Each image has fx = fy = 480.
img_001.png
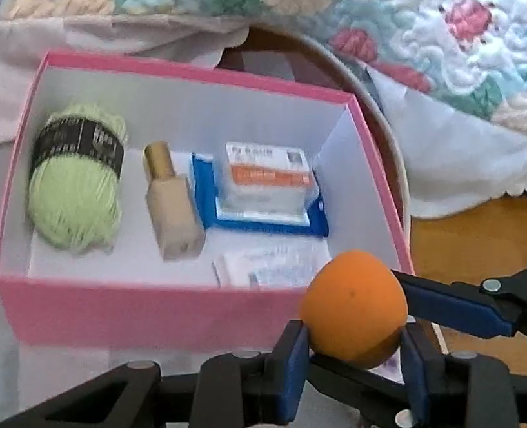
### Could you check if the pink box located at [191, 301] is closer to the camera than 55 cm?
Yes

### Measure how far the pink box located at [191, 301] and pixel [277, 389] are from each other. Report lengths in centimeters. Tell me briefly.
20.3 cm or so.

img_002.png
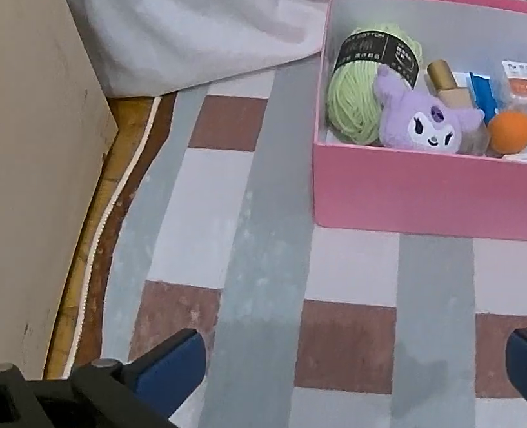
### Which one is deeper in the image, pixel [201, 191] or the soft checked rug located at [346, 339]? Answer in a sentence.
Pixel [201, 191] is deeper.

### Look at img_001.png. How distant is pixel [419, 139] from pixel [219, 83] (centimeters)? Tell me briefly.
About 21.0 cm apart.

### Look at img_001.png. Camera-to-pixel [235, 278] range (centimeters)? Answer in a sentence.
I'd estimate 41.4 cm.

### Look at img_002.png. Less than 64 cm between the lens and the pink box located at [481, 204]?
Yes

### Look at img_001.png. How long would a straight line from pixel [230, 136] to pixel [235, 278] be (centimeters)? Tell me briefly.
Roughly 14.0 cm.

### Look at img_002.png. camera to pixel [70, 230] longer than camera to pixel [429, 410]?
Yes

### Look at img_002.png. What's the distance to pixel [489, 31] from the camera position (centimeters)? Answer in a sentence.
Its depth is about 41.7 cm.

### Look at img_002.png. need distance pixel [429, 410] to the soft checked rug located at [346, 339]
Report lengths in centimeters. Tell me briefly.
Looks like 8.3 cm.

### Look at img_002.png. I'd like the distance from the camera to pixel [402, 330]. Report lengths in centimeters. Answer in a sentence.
The camera is 35.1 cm from pixel [402, 330].

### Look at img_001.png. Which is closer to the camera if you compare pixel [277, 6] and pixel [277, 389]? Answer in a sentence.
I'd say pixel [277, 389].

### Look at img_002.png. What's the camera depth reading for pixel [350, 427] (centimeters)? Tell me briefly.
Roughly 31.7 cm from the viewpoint.

